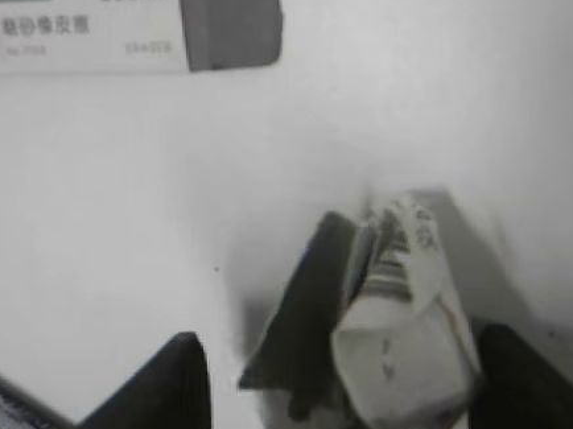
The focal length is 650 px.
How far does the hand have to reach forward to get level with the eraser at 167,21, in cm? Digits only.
0.7
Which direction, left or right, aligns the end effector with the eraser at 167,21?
left
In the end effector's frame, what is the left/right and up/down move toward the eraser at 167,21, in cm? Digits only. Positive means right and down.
[-2.7, -6.3]
